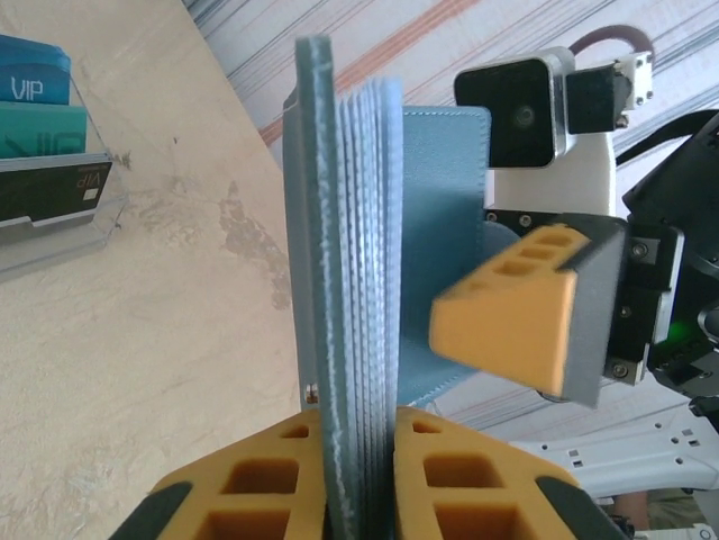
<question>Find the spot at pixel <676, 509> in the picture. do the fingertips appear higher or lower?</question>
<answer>Higher</answer>
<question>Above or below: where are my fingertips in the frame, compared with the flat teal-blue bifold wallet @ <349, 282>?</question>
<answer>Below</answer>
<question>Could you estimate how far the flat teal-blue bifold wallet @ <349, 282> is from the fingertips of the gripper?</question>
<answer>Approximately 44 millimeters</answer>
